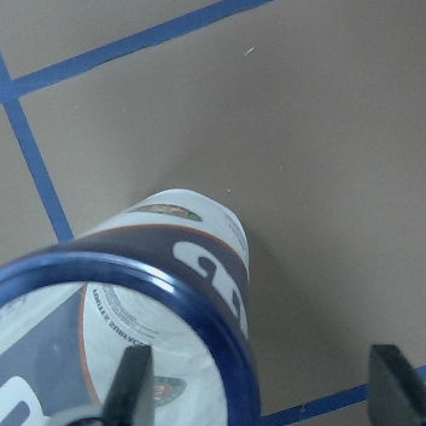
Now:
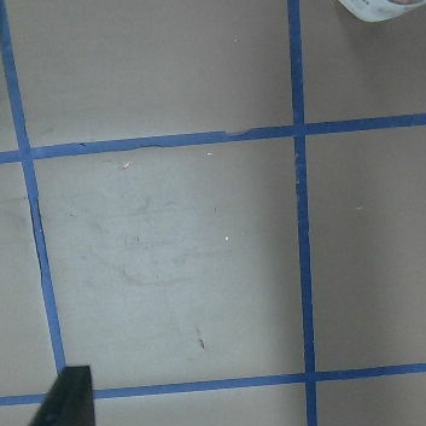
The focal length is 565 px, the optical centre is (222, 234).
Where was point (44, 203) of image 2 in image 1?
out of view
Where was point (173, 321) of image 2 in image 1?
out of view
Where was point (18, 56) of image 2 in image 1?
out of view
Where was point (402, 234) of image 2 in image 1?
out of view
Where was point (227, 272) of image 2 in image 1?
out of view
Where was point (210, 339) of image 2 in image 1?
out of view
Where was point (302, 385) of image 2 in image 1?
out of view
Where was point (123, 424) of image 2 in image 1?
out of view
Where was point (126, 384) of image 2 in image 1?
out of view
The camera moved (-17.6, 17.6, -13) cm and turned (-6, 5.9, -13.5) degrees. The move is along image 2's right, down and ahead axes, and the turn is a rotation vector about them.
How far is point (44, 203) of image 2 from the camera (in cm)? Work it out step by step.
Match in image 1: out of view, so can't triangulate
Depth by eye ≈ 50.3 cm
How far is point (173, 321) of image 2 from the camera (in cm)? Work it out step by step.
Match in image 1: out of view, so can't triangulate
Depth by eye ≈ 53.3 cm
